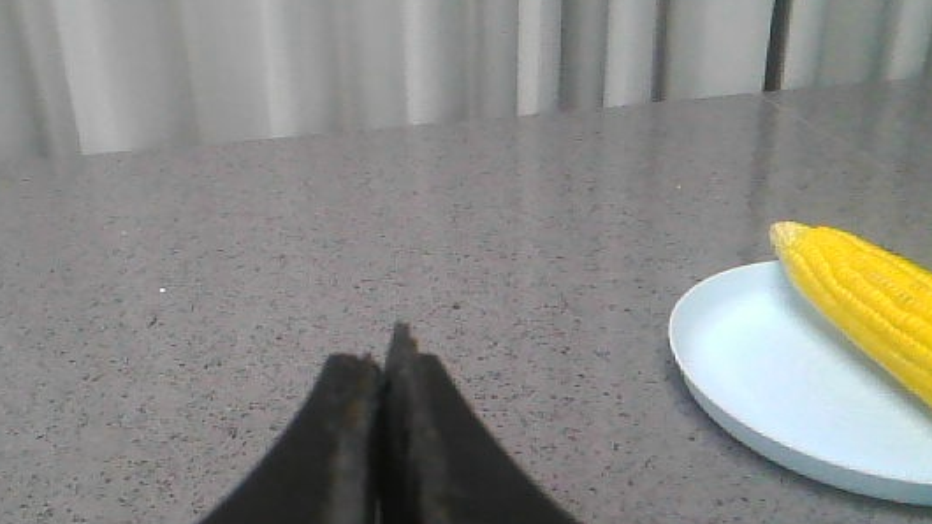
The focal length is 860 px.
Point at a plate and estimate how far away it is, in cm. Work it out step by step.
Position in the image: (781, 380)
Edge pixels: (692, 289), (917, 504)
Size in pixels = sqrt((917 - 692)^2 + (504 - 289)^2) = 311 px
Real size: about 15.4 cm
Distance from the camera = focal length * real size / size in pixels = 860 * 15.4 / 311 = 42.6 cm
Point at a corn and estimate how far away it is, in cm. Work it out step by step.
Position in the image: (887, 303)
Edge pixels: (847, 335), (910, 262)
Size in pixels = sqrt((910 - 847)^2 + (335 - 262)^2) = 96 px
Real size: about 4.9 cm
Distance from the camera = focal length * real size / size in pixels = 860 * 4.9 / 96 = 43.9 cm
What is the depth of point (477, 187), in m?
0.677
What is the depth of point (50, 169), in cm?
77.0
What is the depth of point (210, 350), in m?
0.488
